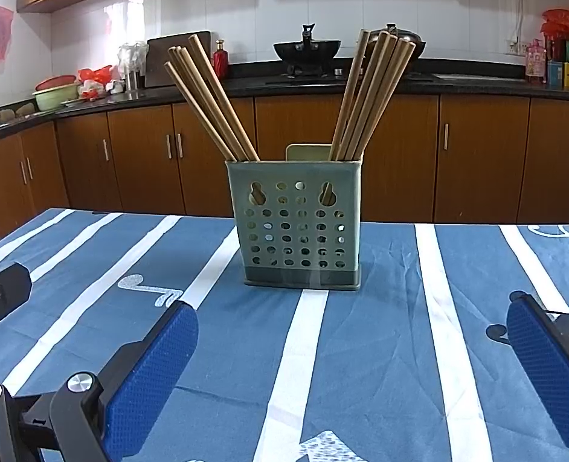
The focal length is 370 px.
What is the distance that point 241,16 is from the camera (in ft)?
6.079

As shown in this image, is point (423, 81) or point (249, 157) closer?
point (249, 157)

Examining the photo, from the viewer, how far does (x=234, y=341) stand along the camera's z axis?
0.342m

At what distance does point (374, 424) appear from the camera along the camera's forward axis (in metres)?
0.242

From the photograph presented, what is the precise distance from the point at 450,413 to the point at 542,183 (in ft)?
5.275

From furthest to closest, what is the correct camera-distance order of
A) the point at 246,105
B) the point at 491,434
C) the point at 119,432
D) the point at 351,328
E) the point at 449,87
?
the point at 246,105, the point at 449,87, the point at 351,328, the point at 491,434, the point at 119,432

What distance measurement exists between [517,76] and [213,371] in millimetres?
2182

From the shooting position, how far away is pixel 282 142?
1543mm

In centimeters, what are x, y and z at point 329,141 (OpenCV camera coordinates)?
(18.3, -37.0, 150.9)

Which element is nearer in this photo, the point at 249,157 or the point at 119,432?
the point at 119,432

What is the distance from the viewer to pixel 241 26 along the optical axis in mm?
1879

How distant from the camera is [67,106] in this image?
1822 millimetres

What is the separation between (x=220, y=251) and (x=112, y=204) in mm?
1576

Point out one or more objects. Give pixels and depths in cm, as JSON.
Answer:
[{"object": "pale green perforated holder", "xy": [301, 226], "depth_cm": 38.2}, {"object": "wok", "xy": [307, 50], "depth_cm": 150.7}, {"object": "tabletop", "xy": [475, 376], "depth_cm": 26.3}, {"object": "striped desk", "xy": [566, 316], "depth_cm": 29.7}]

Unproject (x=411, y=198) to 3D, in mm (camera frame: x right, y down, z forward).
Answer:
(549, -139, 1555)

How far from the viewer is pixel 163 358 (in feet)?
0.318

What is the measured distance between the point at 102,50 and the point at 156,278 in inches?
90.50

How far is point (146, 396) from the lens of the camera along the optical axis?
0.085 metres
